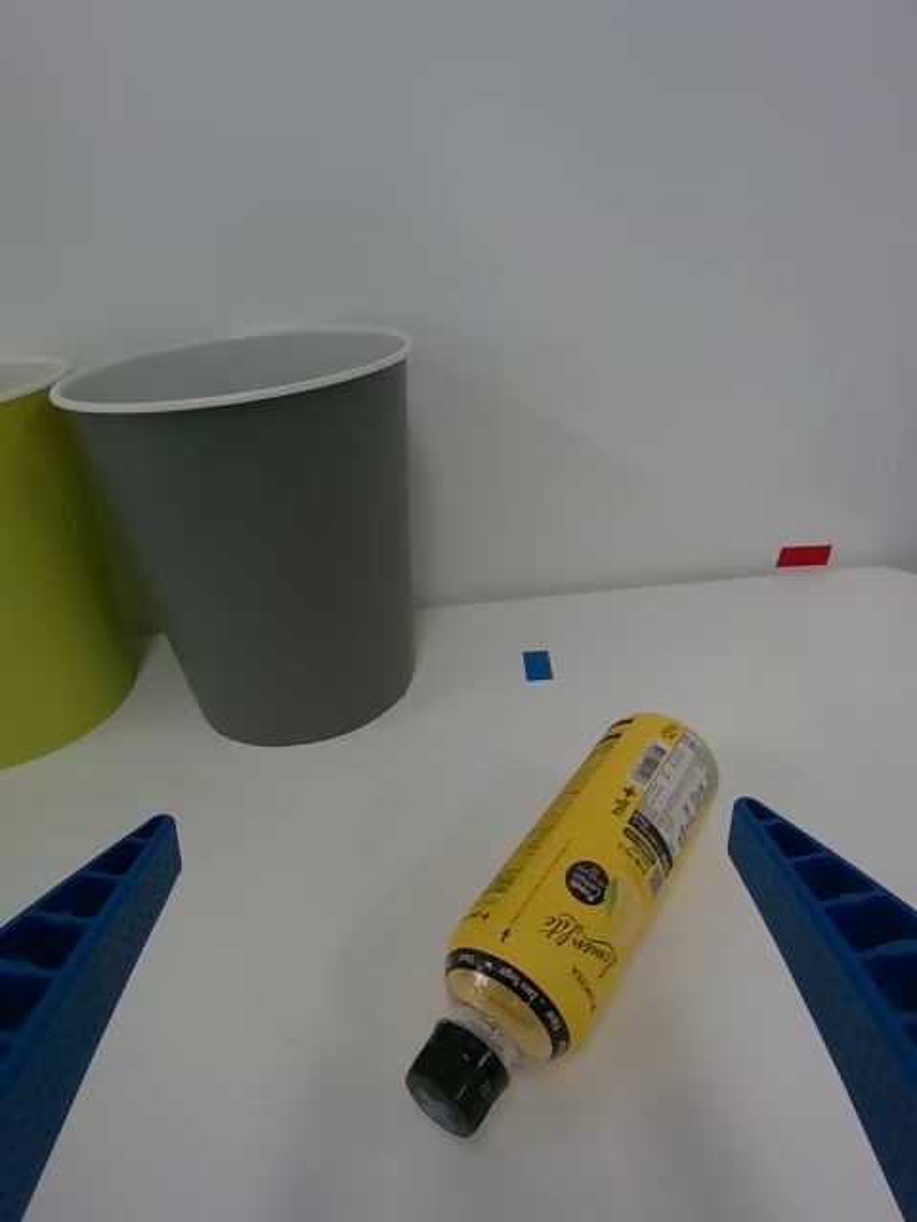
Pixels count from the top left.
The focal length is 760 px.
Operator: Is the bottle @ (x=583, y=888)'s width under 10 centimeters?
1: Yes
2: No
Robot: 1
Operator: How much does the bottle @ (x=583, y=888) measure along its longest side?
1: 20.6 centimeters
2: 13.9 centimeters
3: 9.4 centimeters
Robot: 1
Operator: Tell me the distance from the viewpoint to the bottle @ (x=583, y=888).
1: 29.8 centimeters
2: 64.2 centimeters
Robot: 1
